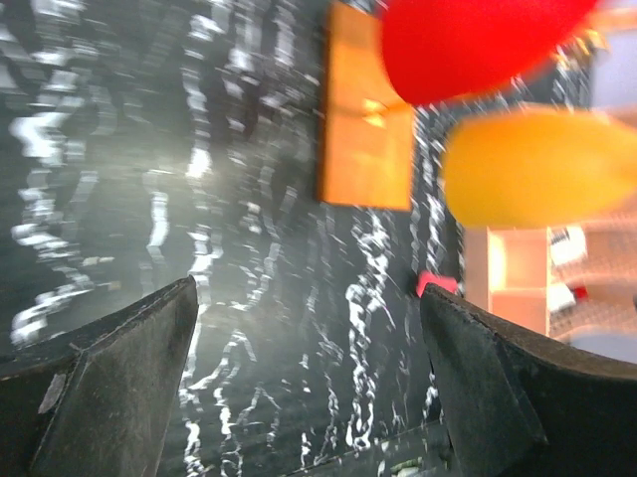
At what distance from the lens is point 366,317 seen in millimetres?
482

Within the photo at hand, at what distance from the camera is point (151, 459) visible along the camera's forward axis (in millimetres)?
108

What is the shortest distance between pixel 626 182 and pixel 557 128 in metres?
0.045

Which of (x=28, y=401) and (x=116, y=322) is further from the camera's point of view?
(x=116, y=322)

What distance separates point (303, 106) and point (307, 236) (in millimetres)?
138

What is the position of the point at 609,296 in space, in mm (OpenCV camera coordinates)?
(531, 99, 686)

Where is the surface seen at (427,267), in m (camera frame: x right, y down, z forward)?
(0.157, 0.036, 0.529)

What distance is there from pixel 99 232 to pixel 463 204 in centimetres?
29.1

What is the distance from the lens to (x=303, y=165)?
0.420 m

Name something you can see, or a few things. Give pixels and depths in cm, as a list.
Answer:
- peach organiser [521, 261]: 55.2 cm

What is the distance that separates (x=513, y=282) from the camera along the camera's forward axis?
1.856 feet

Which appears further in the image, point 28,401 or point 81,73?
point 81,73

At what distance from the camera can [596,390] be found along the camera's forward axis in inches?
2.21

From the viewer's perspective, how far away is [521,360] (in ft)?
0.253

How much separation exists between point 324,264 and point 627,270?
493 mm

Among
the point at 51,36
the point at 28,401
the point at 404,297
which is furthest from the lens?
the point at 404,297

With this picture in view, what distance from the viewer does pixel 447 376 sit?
0.117m

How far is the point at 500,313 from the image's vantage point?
57.8 cm
